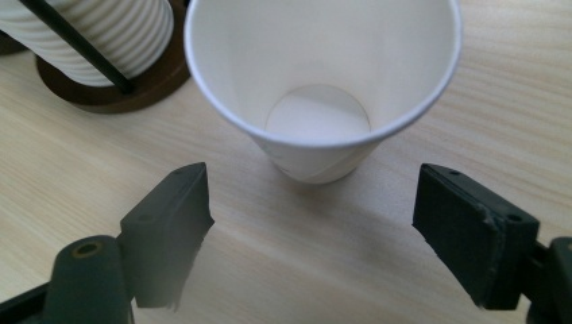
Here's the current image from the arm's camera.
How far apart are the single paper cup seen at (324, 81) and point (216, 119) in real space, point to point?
6.2 cm
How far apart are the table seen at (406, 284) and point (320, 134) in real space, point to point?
8.0 cm
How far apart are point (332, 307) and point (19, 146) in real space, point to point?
19.5 cm
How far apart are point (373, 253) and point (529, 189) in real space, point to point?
7.8 cm
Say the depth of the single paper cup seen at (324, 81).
15.8 cm
